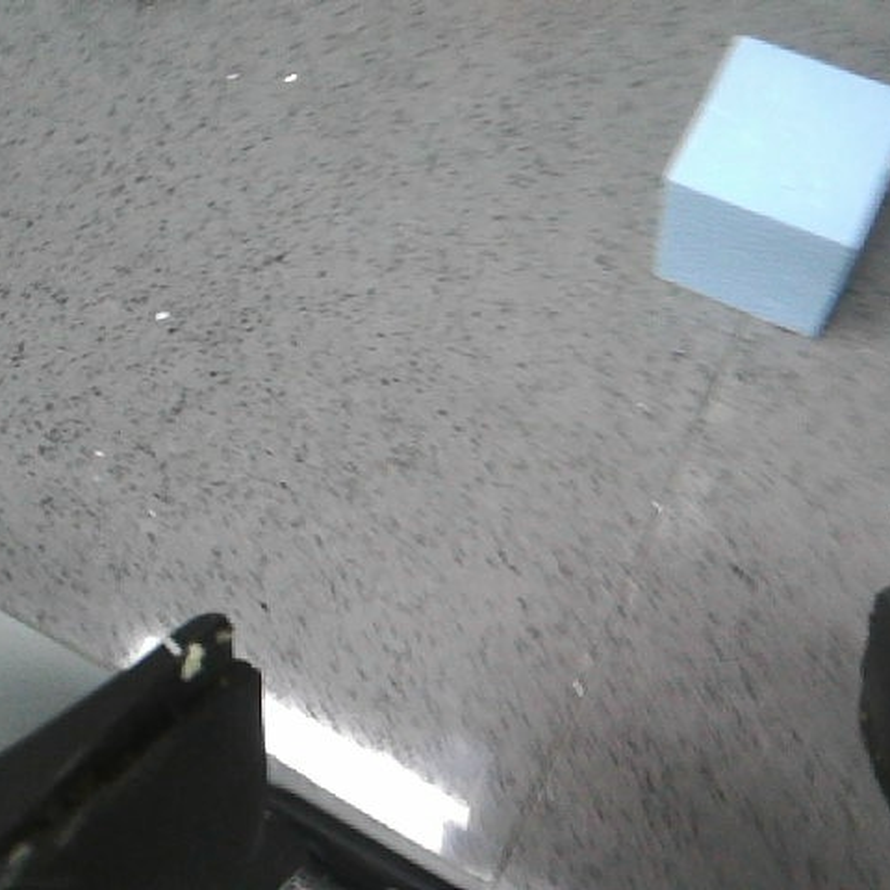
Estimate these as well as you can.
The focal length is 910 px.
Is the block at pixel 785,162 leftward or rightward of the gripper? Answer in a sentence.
To bring the tool in line with the block at pixel 785,162, nudge it right.
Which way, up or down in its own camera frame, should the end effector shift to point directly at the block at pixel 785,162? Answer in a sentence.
To point right at the block at pixel 785,162, the image-frame shift for the gripper is up.
